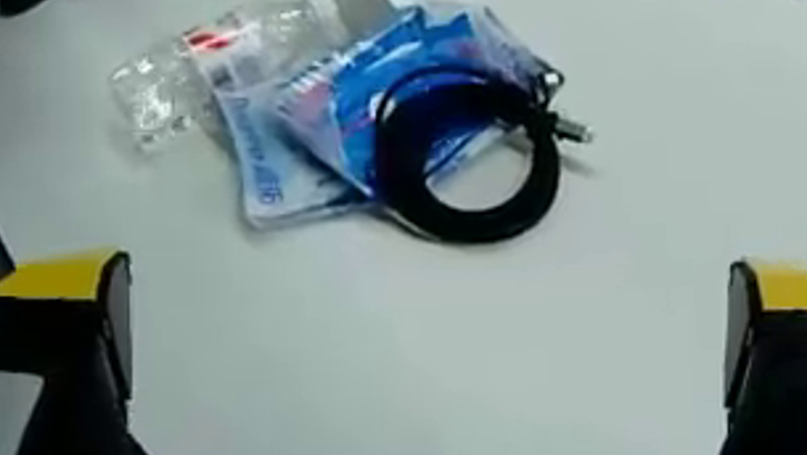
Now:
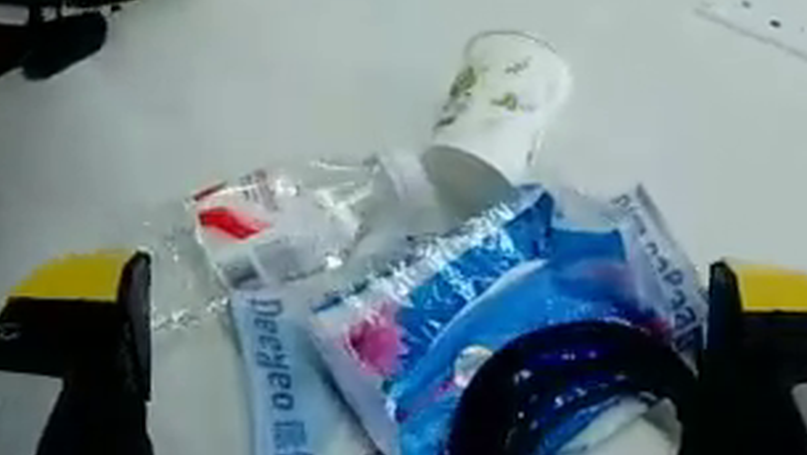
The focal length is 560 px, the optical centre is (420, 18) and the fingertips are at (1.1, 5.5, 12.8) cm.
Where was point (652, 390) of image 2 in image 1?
[505, 119]
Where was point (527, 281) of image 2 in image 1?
[411, 55]
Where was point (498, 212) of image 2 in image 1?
[387, 26]
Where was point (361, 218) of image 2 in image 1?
[295, 44]
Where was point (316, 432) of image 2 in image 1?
[282, 172]
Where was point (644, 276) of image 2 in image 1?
[491, 50]
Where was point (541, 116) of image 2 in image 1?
out of view
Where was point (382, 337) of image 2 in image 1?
[319, 95]
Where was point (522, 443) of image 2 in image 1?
[422, 152]
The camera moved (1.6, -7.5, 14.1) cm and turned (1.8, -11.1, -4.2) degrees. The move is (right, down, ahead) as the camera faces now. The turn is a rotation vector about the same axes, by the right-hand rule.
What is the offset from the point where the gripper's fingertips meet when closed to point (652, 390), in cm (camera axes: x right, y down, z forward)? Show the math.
Match in image 1: (505, 119)
Lens distortion: too large to triangulate
Depth by eye: about 18.0 cm
Right of the camera: about 9.6 cm
Down from the camera: about 15.4 cm
Offset = (right, down, depth) - fingertips = (9.6, 15.4, 18.0) - (1.1, 5.5, 12.8) = (8.5, 9.9, 5.2) cm
Between the fingers? no
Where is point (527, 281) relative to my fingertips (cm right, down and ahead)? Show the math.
Match in image 1: (411, 55)
Lens distortion: too large to triangulate
Depth by eye: about 21.5 cm
Right of the camera: about 4.5 cm
Down from the camera: about 11.1 cm
Offset = (right, down, depth) - fingertips = (4.5, 11.1, 21.5) - (1.1, 5.5, 12.8) = (3.4, 5.6, 8.7) cm
Between the fingers? no
